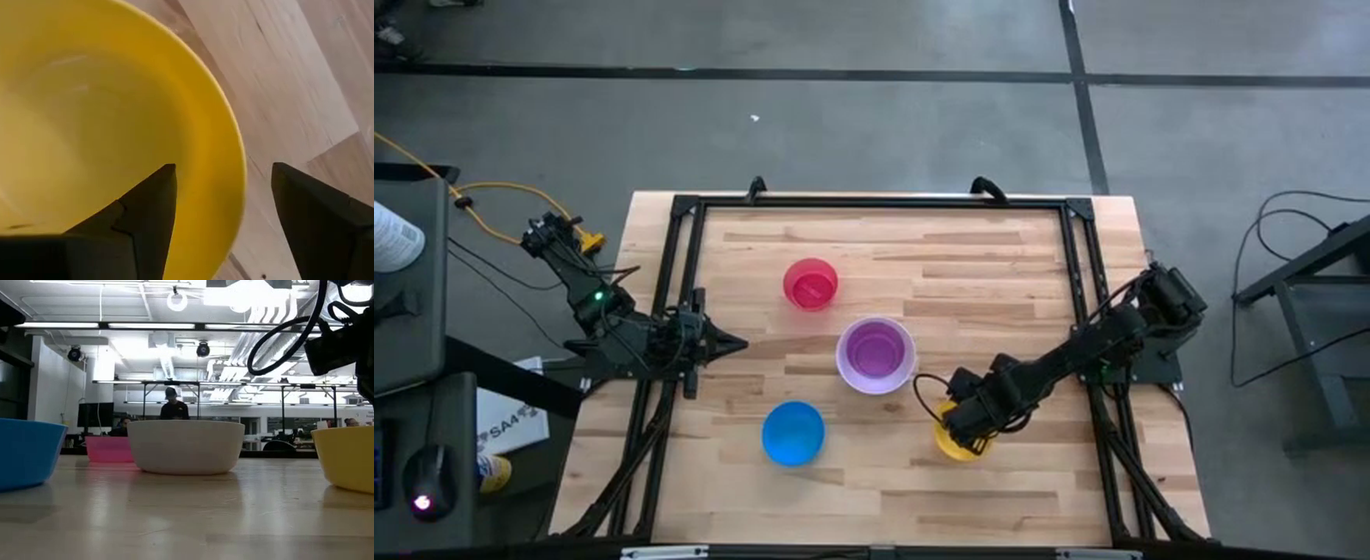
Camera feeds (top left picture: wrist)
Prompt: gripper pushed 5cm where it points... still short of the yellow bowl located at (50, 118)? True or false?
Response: False.

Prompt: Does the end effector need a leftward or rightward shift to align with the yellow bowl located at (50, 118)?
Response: Left.

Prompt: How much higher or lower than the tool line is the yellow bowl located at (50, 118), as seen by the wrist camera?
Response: Up by 1.5cm.

